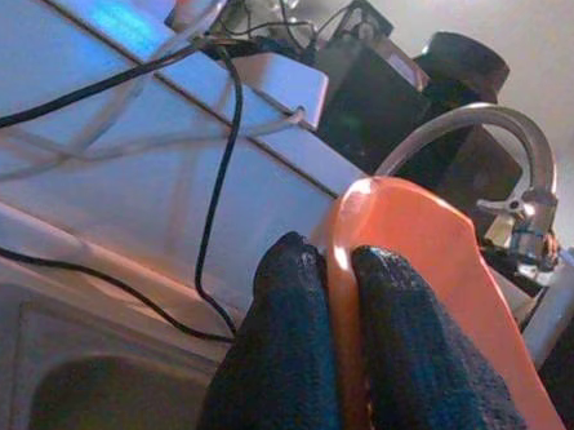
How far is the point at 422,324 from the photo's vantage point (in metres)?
0.069

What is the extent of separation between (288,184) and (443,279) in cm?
36.8

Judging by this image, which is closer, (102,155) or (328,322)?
(328,322)

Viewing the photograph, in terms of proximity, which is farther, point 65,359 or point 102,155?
point 102,155

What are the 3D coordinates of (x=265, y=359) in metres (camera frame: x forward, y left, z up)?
(0.063, 0.003, -0.018)

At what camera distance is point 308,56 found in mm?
495

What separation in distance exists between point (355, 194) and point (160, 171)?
399 mm

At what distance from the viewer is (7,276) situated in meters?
0.405

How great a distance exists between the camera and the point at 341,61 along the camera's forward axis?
70.2cm

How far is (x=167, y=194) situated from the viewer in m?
0.502

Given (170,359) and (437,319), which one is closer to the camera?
(437,319)

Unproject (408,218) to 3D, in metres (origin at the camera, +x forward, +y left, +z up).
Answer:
(0.160, -0.037, -0.001)

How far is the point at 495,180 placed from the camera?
737 mm

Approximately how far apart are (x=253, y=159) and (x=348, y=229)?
424 millimetres

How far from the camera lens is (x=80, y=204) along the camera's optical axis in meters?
0.471

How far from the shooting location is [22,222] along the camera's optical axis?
17.59 inches

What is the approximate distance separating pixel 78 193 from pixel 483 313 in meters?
0.381

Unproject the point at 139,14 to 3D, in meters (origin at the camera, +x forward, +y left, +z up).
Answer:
(0.423, 0.118, 0.161)

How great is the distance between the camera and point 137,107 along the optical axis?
466 mm

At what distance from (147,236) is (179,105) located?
5.12 inches

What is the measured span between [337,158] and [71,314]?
29.0 centimetres

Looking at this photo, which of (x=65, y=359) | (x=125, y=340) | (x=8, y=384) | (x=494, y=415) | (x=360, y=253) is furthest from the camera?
(x=125, y=340)

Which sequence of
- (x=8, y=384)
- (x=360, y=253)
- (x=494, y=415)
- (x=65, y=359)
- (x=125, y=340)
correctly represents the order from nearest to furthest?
(x=494, y=415)
(x=360, y=253)
(x=8, y=384)
(x=65, y=359)
(x=125, y=340)
